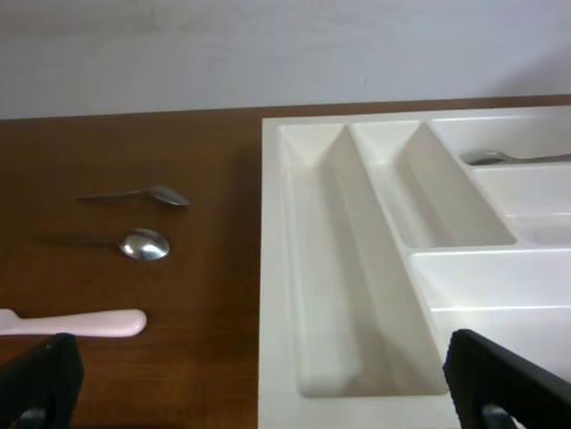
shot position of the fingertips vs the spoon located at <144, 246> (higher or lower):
Lower
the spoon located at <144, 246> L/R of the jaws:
Left
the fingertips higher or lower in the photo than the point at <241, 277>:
Lower
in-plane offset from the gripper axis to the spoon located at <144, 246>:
10.3 centimetres left / 9.5 centimetres down
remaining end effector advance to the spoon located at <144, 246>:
21.1 centimetres
